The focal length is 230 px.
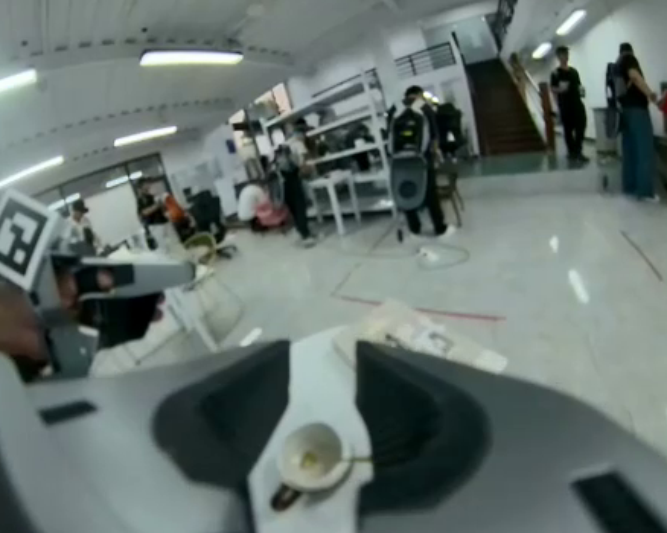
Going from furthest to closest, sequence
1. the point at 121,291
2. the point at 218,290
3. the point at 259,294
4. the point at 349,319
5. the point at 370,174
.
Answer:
the point at 370,174 > the point at 218,290 > the point at 259,294 > the point at 349,319 > the point at 121,291

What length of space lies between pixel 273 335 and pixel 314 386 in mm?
1284

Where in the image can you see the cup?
[309,460]

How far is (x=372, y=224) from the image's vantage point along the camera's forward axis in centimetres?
301.9

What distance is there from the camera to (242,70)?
281.4 centimetres

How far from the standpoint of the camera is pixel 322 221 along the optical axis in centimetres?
366.6

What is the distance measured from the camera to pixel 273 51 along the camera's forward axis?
8.210ft

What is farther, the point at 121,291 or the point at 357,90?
the point at 357,90

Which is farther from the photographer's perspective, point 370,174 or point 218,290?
point 370,174

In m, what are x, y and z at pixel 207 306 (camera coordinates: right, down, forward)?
(-1.293, 0.450, 2.193)

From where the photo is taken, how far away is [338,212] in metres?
2.80

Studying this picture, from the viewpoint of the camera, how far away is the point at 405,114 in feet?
5.17

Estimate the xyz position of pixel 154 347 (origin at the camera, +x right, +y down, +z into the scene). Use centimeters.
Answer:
(-159.0, 79.3, 171.7)

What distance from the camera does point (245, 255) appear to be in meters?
3.29

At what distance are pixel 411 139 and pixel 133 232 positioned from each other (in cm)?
621.3

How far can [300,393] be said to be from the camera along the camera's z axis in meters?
0.41

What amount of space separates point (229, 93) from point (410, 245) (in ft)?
15.00

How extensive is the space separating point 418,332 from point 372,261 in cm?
176.4
